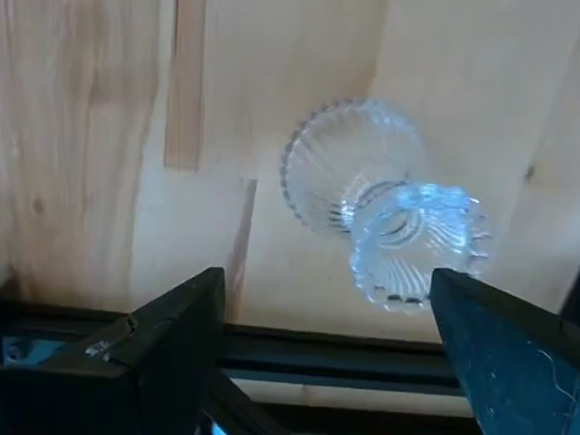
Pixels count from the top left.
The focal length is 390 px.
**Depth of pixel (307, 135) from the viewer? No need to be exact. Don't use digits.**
Nineteen centimetres

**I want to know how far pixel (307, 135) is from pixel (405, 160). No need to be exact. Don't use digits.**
Five centimetres

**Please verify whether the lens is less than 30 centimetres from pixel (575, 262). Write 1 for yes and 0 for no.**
1

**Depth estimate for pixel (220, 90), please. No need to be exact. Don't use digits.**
Eighteen centimetres

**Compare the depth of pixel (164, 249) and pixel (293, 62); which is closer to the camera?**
Pixel (293, 62)

